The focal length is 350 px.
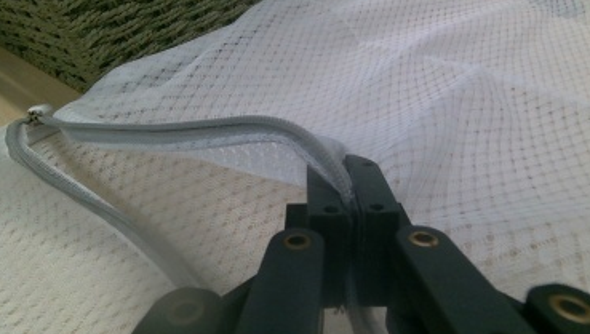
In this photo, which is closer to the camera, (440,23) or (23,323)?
(23,323)

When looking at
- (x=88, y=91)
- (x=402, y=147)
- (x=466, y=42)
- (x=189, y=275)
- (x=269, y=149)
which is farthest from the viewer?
(x=466, y=42)

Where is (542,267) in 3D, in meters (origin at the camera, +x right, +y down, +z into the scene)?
(0.088, 0.036, 0.119)

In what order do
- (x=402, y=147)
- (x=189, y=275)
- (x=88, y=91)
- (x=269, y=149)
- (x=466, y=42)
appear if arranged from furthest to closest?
(x=466, y=42)
(x=88, y=91)
(x=402, y=147)
(x=269, y=149)
(x=189, y=275)

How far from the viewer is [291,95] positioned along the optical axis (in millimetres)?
226

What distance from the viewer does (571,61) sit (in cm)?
23.9

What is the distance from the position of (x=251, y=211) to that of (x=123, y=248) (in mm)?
53

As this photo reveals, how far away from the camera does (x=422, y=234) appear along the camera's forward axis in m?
0.071

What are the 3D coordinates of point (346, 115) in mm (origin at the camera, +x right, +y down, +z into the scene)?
(31, -31, 208)

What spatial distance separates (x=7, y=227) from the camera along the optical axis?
0.528ft

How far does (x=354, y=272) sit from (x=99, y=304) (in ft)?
0.296

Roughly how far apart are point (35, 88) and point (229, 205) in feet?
0.659

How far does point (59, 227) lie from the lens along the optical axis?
0.515ft

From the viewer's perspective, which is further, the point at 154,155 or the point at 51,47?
the point at 51,47

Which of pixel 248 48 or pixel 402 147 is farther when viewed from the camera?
pixel 248 48

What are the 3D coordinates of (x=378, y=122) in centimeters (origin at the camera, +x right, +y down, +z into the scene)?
(4.9, -2.6, 20.1)

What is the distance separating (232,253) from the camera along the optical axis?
0.141m

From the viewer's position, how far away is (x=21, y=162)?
0.606 feet

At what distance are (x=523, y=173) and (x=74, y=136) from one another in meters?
0.238

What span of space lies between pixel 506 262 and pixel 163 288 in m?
0.121

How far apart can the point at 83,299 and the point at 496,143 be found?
0.665 feet

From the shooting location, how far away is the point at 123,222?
15.5 centimetres

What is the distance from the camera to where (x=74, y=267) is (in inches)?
5.36
